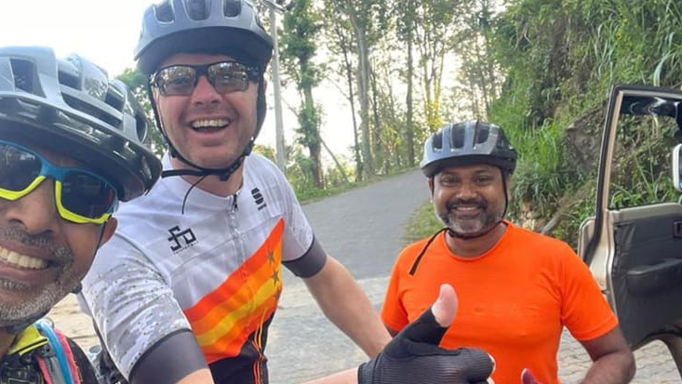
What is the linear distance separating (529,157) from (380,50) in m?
23.1

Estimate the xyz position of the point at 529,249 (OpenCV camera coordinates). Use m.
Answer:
(0.69, 0.21, 2.30)

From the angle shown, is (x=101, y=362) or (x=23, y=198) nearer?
(x=23, y=198)

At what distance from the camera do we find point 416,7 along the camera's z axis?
27.7 metres

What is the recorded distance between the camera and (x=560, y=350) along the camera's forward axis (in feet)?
19.5

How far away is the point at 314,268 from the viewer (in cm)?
238

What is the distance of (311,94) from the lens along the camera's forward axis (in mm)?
24640

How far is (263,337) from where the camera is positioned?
2055mm

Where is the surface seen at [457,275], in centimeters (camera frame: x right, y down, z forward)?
(44, 32, 235)

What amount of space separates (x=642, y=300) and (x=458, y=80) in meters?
36.7

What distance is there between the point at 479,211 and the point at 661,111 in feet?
4.83

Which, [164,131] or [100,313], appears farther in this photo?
[164,131]

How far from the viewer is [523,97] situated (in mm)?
11381

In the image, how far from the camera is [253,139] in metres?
2.01

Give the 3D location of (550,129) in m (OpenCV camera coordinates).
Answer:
(3.17, -0.94, 9.52)

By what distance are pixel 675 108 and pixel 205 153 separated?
8.51 ft

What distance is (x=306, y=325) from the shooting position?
296 inches

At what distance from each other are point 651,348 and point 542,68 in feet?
20.5

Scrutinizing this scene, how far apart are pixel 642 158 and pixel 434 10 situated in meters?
21.7

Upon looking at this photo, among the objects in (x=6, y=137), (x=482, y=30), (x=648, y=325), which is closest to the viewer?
(x=6, y=137)

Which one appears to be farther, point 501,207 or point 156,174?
point 501,207

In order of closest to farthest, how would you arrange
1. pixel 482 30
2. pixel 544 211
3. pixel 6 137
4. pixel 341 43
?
pixel 6 137
pixel 544 211
pixel 482 30
pixel 341 43

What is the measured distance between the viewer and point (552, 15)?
10.4m
